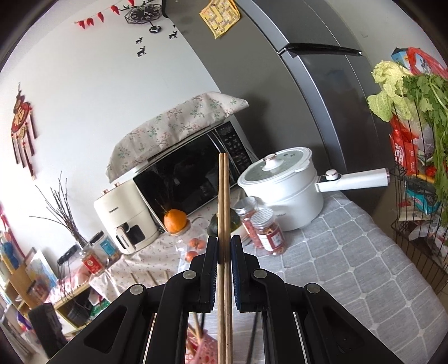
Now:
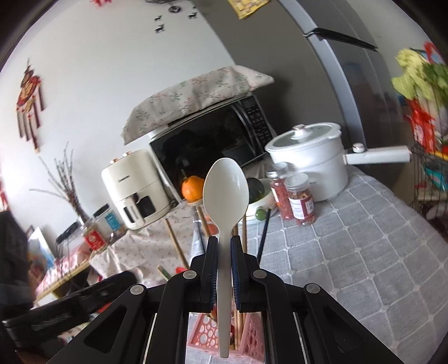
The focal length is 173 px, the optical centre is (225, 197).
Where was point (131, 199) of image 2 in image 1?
[121, 229]
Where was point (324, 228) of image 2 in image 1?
[292, 259]
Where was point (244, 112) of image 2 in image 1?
[221, 140]
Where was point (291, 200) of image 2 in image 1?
[258, 235]
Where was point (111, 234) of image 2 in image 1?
[107, 259]
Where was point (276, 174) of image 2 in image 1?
[244, 210]
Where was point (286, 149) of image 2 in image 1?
[254, 184]
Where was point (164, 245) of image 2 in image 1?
[155, 268]
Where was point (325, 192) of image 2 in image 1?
[296, 222]
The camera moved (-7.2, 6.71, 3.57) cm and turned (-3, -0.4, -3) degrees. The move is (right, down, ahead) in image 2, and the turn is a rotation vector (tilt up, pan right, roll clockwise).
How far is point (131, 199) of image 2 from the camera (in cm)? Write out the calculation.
In image 1: (121, 229)
Lens distortion: too large to triangulate
Depth ≈ 54.9 cm
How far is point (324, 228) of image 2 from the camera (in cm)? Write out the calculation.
In image 1: (292, 259)
Lens distortion: too large to triangulate
Depth ≈ 34.6 cm
